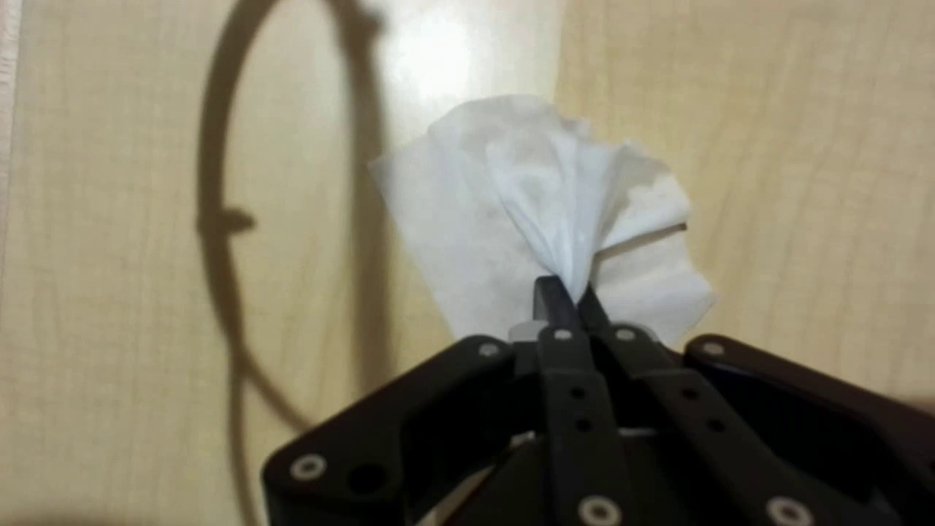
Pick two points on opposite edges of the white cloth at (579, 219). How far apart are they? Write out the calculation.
Actual size: about 9.3 cm
Opposite edges: (391, 214), (686, 222)
Size in the image = sqrt((686 - 391)^2 + (222 - 214)^2) = 295 px
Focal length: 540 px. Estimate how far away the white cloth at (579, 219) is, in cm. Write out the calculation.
Depth = focal length * actual size / size in the image = 540 * 9.3 / 295 = 17.0 cm
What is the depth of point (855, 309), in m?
0.17
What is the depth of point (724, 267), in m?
0.17
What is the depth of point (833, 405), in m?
0.10
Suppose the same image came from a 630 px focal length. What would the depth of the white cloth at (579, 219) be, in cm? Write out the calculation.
Depth = focal length * actual size / size in the image = 630 * 9.3 / 295 = 19.9 cm
